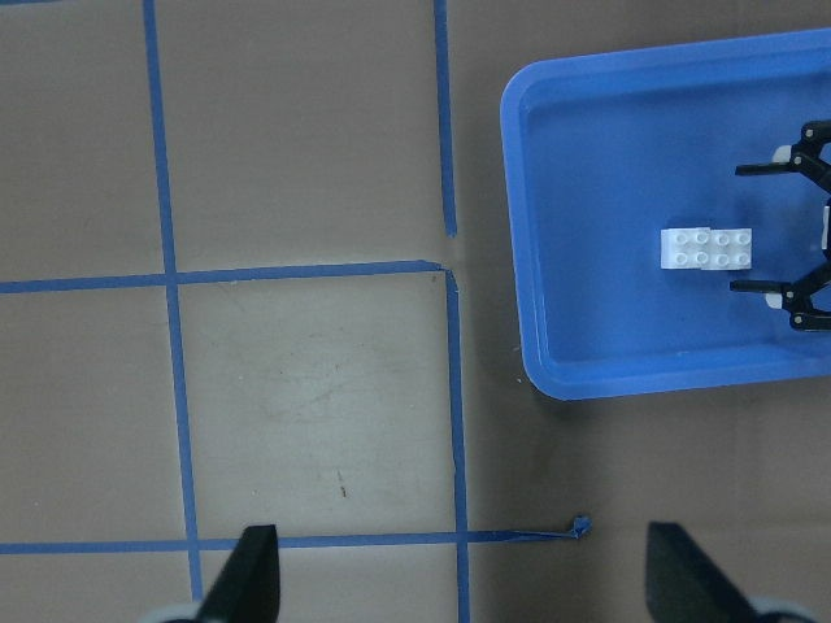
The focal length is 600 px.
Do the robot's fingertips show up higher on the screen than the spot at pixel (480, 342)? no
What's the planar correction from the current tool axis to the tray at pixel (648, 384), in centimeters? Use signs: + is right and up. +17.2, -3.4
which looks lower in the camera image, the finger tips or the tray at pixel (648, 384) the finger tips
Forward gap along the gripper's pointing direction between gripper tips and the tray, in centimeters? 32.2
